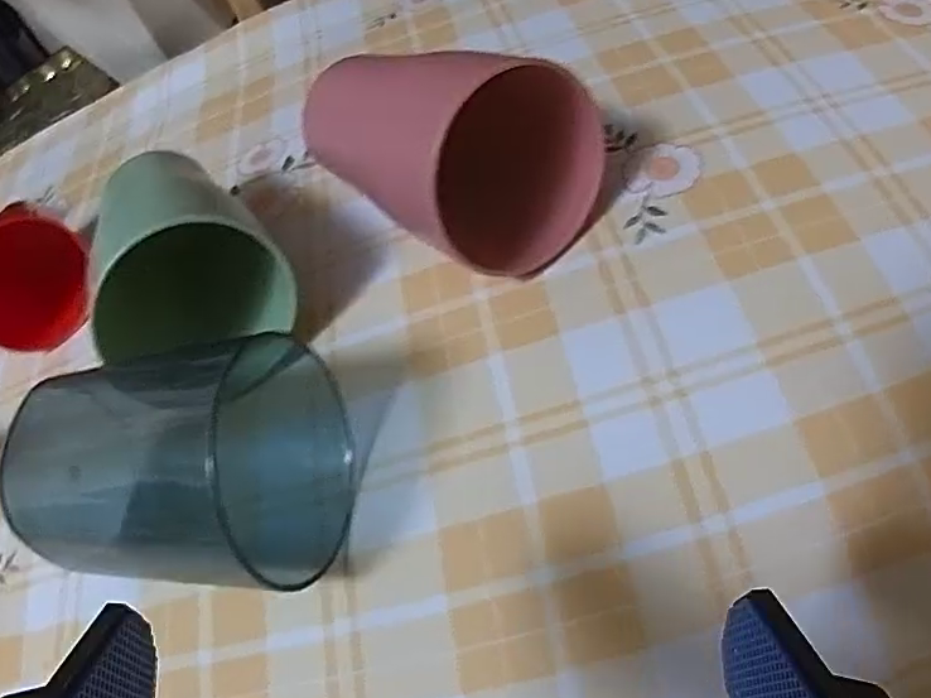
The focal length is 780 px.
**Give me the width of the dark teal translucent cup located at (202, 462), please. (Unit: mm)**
approx. 61 mm

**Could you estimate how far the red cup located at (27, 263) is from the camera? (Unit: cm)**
approx. 32.8 cm

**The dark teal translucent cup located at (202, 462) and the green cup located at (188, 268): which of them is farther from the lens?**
the green cup

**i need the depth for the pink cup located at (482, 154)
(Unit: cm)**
approx. 27.1 cm

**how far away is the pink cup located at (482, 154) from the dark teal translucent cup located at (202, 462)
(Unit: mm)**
approx. 158 mm

